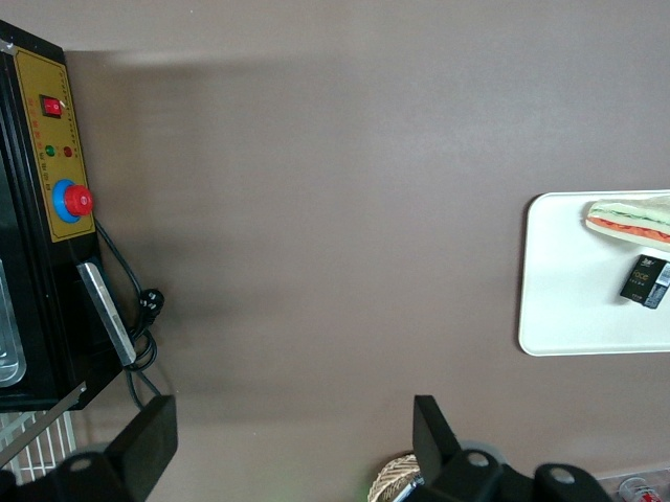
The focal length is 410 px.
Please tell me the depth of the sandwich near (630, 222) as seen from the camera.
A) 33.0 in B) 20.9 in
B)
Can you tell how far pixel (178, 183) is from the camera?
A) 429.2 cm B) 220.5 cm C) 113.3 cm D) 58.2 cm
D)
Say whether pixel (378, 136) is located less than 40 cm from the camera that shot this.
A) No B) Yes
A)
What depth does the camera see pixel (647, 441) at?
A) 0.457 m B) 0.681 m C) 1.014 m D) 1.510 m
B)
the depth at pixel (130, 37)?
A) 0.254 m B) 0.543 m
B)
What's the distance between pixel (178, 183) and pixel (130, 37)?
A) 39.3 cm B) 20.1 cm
B)
